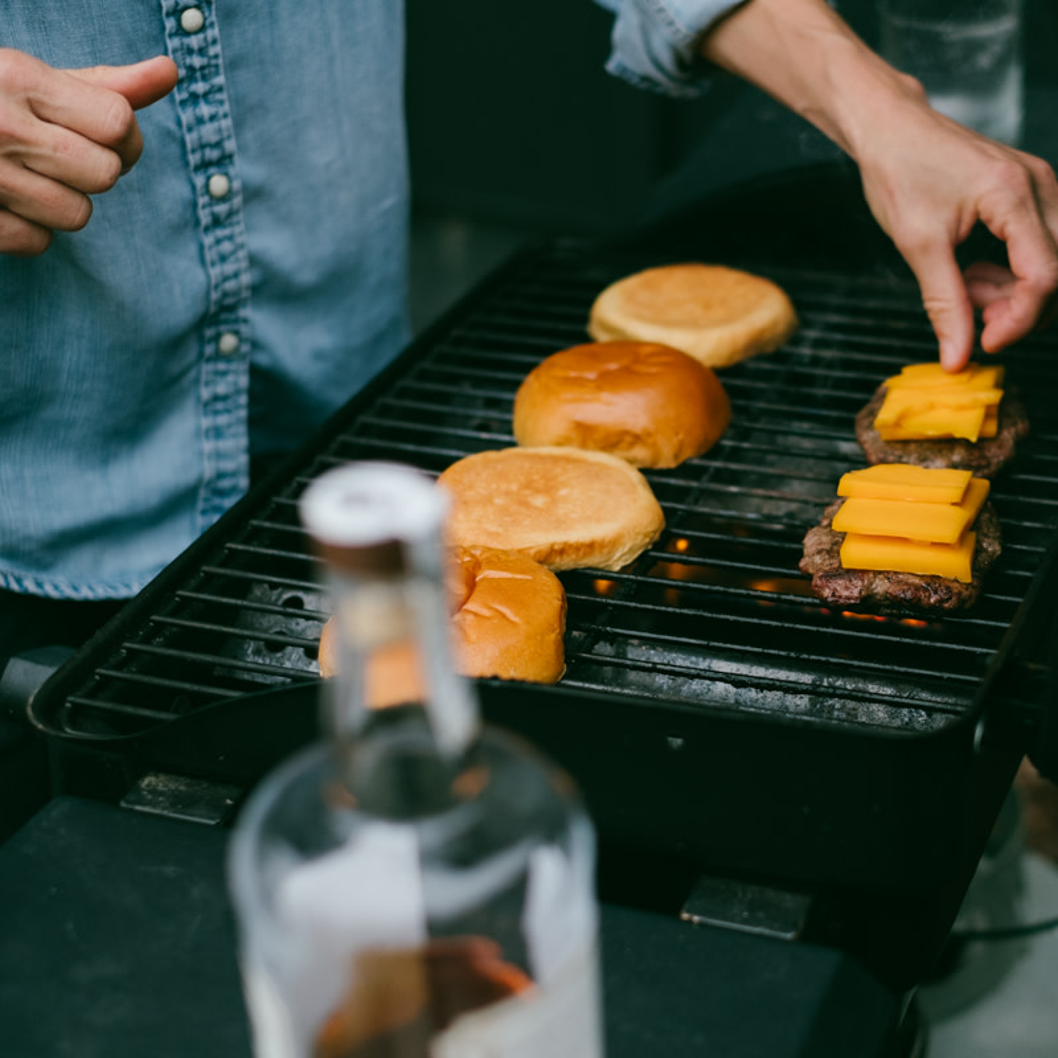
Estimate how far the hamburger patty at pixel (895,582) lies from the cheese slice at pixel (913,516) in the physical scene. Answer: 33 mm
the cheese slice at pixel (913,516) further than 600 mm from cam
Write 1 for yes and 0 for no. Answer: 1
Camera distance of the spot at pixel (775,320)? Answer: 1190 mm
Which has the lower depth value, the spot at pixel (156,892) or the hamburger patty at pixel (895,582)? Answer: the spot at pixel (156,892)
